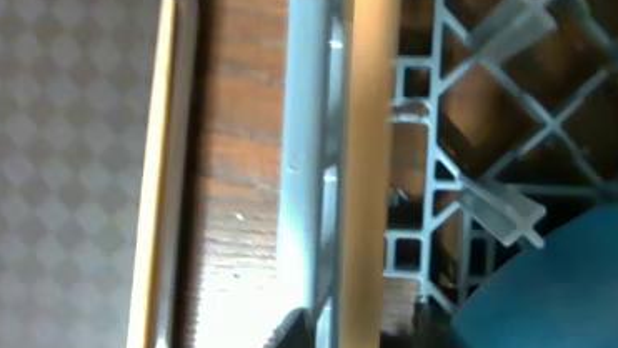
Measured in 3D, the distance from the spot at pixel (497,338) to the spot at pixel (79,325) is 188 millimetres.
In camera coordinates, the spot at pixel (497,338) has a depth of 137 millimetres.
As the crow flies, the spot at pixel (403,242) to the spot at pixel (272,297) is 63 millimetres.
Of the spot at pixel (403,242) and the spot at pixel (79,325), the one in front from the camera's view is the spot at pixel (403,242).
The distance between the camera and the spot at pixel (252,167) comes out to 233 millimetres.
